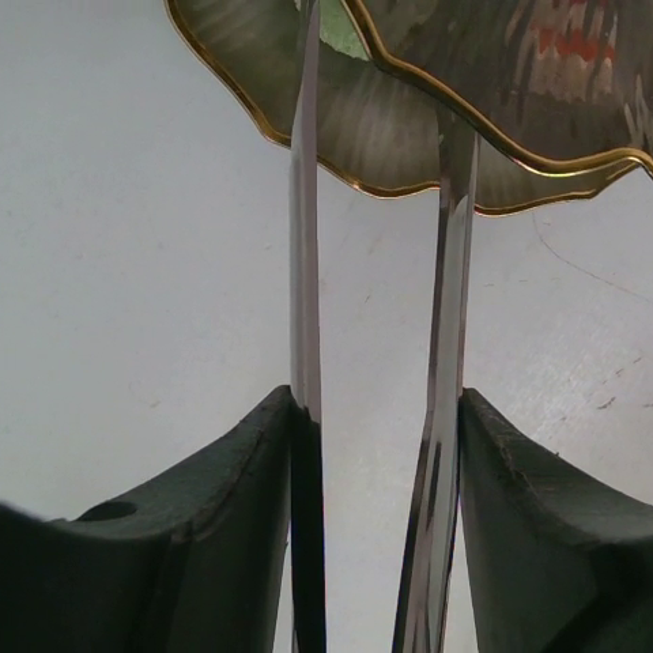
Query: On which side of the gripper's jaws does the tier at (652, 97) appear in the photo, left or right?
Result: right
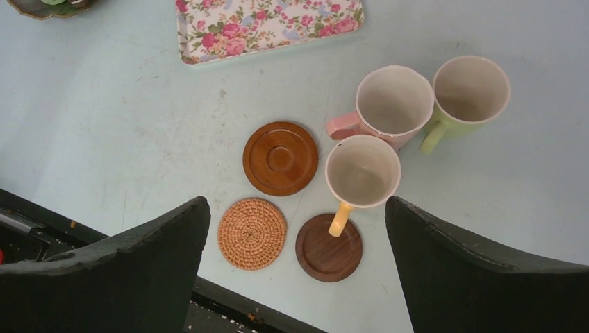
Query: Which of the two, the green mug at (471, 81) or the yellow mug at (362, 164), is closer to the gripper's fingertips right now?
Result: yellow mug
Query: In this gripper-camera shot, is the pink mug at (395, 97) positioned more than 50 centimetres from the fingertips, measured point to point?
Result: No.
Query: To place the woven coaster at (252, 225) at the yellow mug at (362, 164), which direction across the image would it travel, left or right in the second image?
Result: right
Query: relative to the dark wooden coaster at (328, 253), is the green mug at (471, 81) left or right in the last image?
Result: right
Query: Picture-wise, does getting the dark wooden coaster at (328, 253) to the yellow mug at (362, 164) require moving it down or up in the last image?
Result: up
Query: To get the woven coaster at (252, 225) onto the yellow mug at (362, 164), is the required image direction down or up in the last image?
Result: up
